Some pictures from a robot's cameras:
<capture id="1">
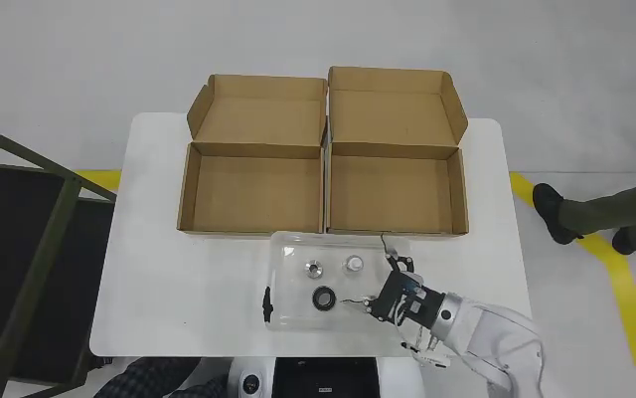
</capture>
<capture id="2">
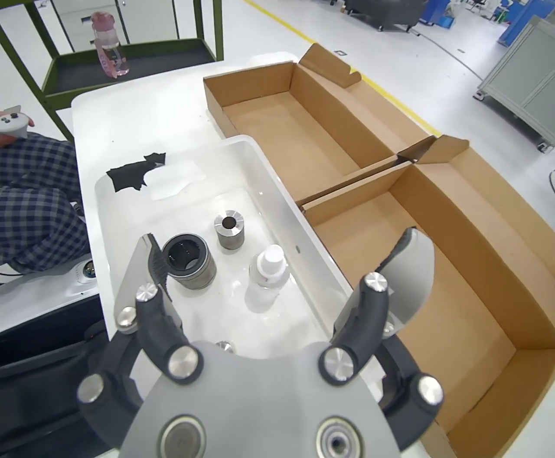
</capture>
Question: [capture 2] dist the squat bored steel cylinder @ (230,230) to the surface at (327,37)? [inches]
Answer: 115.4 inches

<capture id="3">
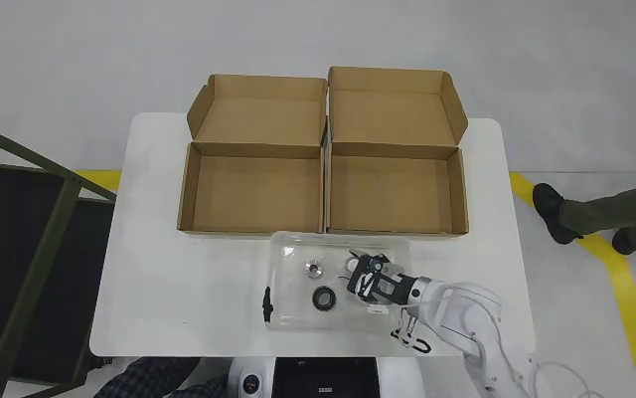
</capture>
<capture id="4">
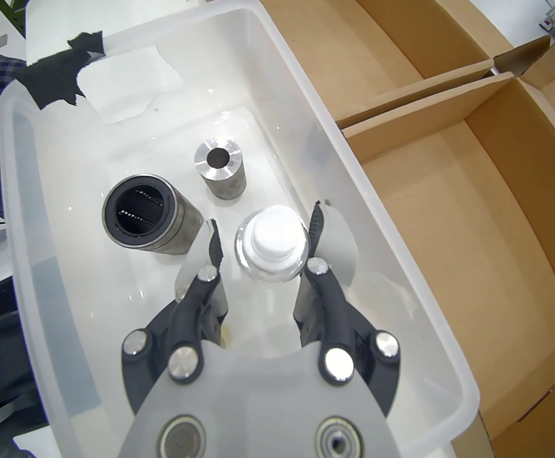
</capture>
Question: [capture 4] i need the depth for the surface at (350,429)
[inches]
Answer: 1.8 inches

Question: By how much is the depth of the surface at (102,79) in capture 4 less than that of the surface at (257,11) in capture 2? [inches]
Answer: 88.4 inches

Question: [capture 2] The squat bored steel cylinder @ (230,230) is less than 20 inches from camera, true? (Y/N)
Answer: Y

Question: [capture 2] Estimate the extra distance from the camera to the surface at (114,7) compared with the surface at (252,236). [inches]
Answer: 33.6 inches

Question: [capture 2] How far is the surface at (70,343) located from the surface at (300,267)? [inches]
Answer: 26.3 inches

